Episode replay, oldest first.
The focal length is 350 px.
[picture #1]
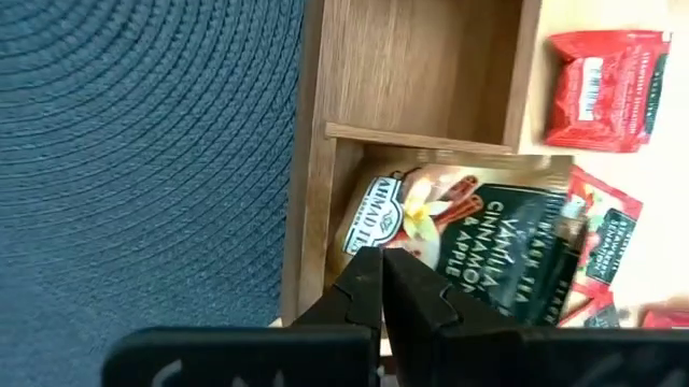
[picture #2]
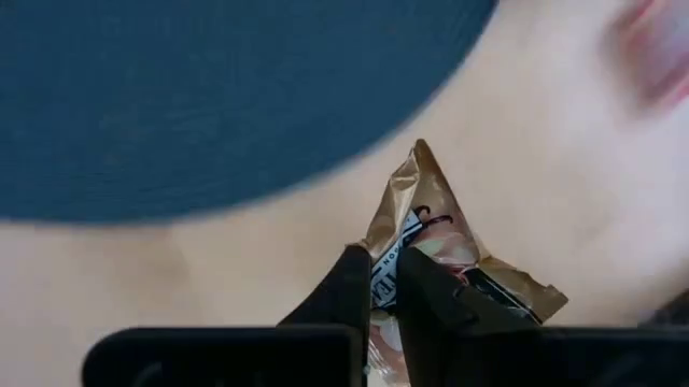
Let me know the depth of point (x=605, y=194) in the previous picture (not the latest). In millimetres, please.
203 mm
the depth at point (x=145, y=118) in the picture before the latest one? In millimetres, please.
141 mm
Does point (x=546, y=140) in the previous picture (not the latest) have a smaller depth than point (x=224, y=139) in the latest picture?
no
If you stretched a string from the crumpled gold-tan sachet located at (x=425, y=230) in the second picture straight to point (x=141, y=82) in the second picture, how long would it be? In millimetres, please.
121 mm
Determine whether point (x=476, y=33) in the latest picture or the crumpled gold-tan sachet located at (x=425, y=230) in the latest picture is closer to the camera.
the crumpled gold-tan sachet located at (x=425, y=230) in the latest picture
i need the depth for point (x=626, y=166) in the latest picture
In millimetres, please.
230 mm
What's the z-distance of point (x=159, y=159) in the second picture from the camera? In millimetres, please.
137 mm
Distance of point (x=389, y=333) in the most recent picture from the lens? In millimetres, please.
96 mm
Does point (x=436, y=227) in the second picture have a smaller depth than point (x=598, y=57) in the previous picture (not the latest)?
yes
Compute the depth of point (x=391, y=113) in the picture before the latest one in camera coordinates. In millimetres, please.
160 mm
